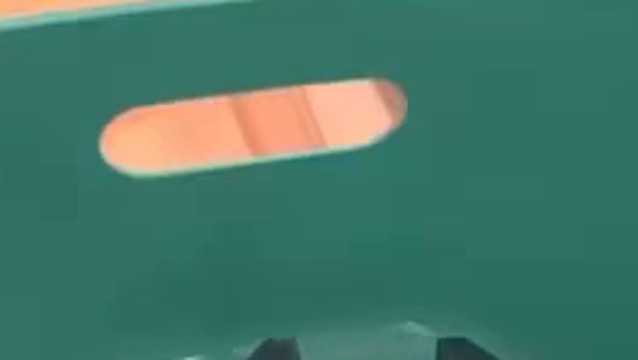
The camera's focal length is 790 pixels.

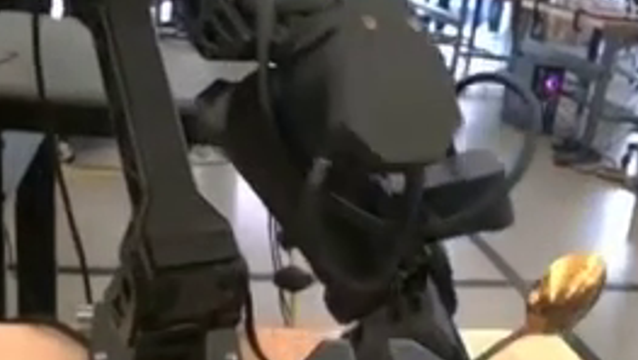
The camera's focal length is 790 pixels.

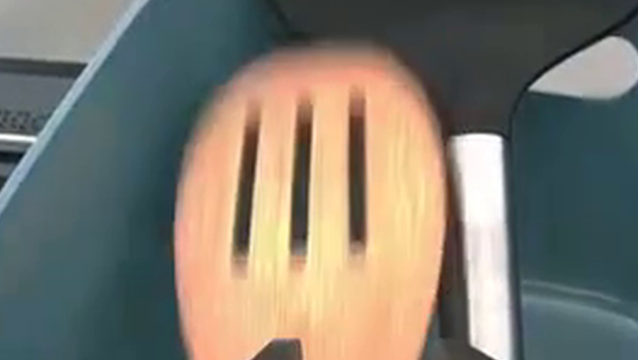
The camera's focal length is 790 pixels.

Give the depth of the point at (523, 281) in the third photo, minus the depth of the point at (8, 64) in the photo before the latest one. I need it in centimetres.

-77.7 centimetres

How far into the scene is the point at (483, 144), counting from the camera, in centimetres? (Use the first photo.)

16.7 centimetres

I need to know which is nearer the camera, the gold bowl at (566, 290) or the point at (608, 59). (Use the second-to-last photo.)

the gold bowl at (566, 290)

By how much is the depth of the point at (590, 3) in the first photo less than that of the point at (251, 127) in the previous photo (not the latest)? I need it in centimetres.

24.1 centimetres

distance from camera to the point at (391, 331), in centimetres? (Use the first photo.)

22.0 centimetres

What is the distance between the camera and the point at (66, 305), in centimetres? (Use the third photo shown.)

17.0 centimetres

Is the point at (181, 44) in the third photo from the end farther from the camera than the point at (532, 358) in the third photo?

no

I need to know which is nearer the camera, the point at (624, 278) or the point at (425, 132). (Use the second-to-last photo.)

the point at (425, 132)

